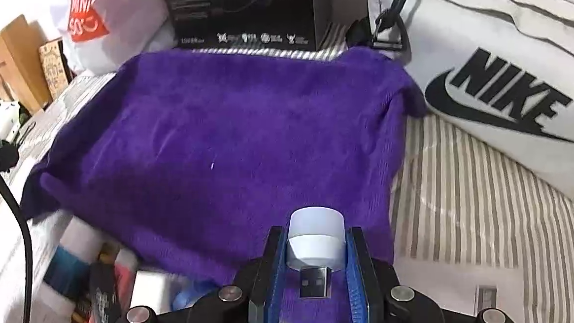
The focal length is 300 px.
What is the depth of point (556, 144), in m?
0.179
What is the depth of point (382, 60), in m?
0.258
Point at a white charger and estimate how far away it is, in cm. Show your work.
Position in the image: (316, 231)
Edge pixels: (316, 206), (316, 298)
Apparent size = 298 - 206 = 92 px
Actual size ≈ 3.6 cm
Distance = focal length · actual size / apparent size = 300 · 3.6 / 92 = 11.7 cm
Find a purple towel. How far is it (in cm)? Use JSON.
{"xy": [193, 153], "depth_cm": 25.6}
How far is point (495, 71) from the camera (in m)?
0.187
